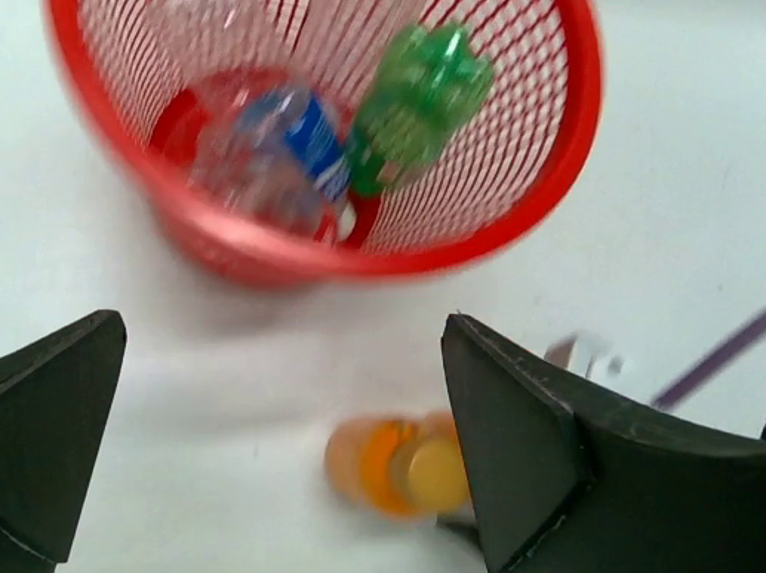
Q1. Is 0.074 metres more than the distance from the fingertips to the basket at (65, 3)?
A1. no

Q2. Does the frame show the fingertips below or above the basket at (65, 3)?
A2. below

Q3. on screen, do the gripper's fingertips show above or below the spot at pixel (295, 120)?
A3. below

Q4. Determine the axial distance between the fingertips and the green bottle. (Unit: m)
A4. roughly 0.200 metres

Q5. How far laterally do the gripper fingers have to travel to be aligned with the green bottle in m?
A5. 0.067 metres to the right

